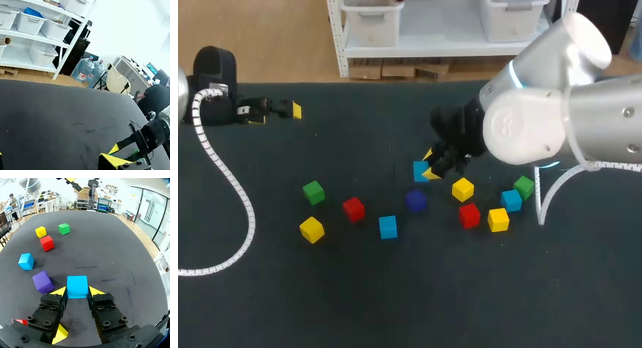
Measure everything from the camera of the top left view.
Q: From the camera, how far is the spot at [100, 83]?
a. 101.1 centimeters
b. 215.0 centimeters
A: b
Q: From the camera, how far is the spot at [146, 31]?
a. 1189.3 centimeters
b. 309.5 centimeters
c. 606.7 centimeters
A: b
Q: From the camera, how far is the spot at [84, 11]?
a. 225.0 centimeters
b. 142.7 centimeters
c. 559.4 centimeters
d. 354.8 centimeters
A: b
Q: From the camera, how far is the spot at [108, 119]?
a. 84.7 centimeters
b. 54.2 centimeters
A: b
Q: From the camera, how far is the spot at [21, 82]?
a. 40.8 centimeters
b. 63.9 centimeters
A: a
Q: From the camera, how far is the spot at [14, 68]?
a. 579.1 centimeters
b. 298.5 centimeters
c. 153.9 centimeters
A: c
